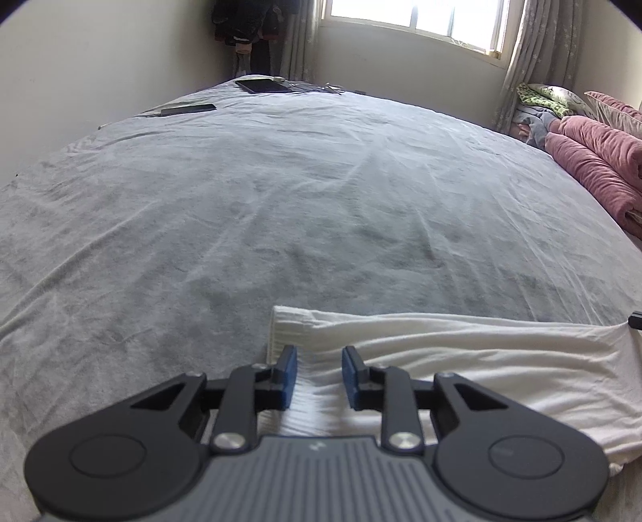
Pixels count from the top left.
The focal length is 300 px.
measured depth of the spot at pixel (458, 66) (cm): 161
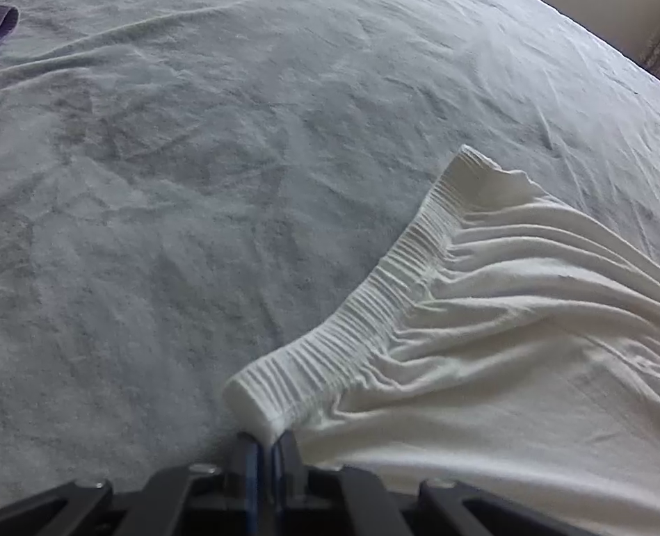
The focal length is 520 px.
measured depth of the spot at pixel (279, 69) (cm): 35
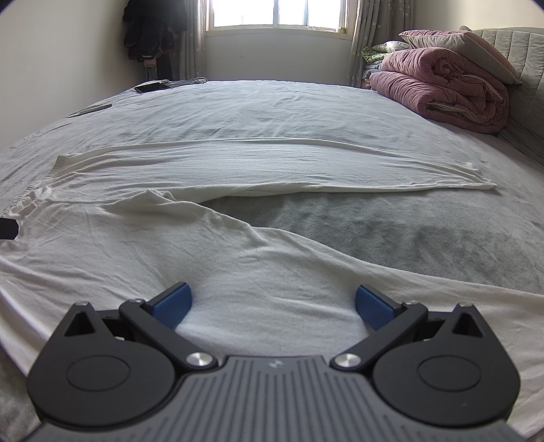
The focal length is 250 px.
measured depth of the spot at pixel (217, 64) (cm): 211
